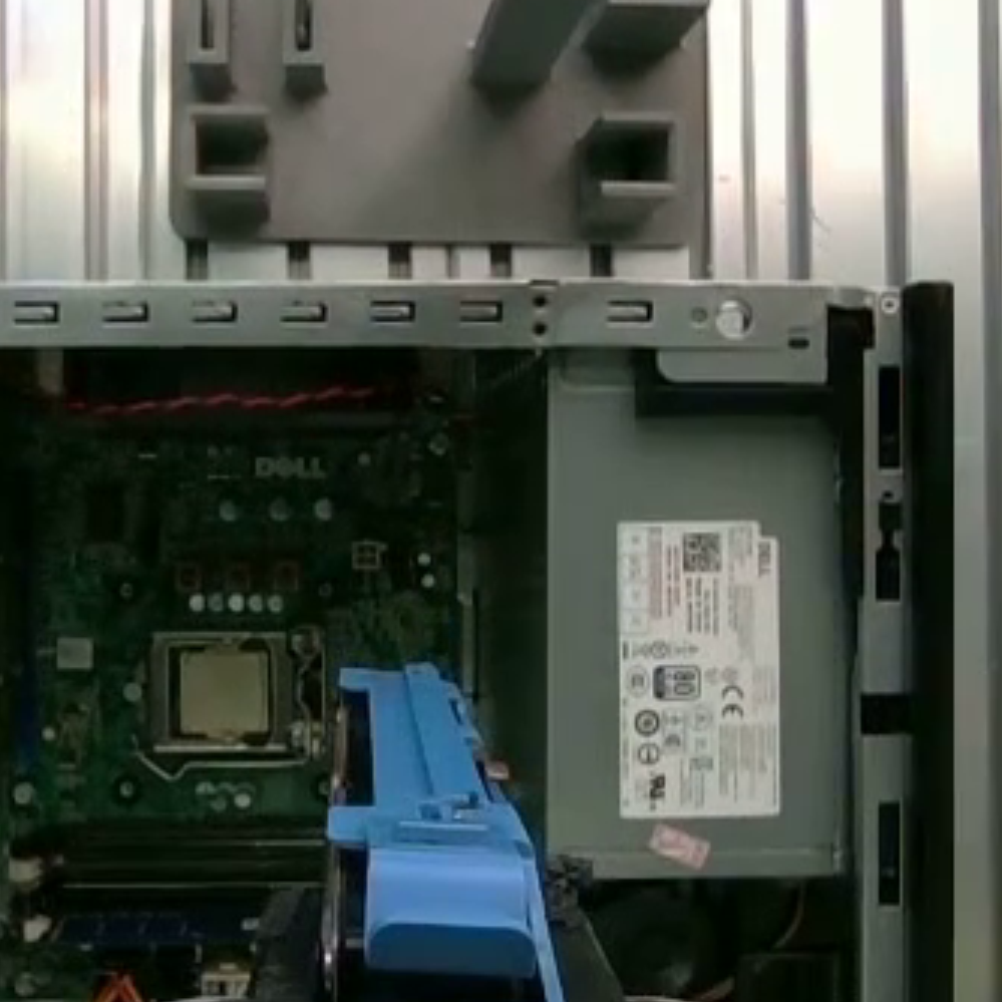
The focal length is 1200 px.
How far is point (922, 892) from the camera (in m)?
0.300
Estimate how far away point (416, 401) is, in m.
0.447
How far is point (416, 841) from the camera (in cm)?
15.3
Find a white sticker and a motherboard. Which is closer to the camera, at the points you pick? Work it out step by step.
White sticker: at (696, 579), depth ≈ 31.2 cm
Motherboard: at (94, 606), depth ≈ 44.8 cm
Compare the depths: 31.2 < 44.8
Answer: white sticker
